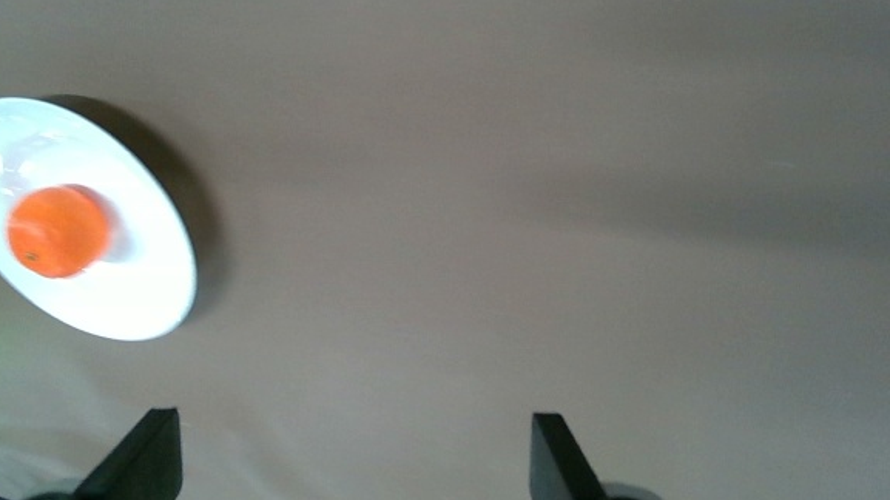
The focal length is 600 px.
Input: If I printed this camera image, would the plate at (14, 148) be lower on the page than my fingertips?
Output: no
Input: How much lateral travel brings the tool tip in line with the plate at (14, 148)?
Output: 29.0 centimetres to the left
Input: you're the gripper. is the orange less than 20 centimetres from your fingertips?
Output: no
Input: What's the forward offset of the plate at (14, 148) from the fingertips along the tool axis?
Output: 31.6 centimetres
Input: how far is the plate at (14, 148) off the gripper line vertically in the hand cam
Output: 7.2 centimetres up
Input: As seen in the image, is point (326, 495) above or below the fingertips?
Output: below
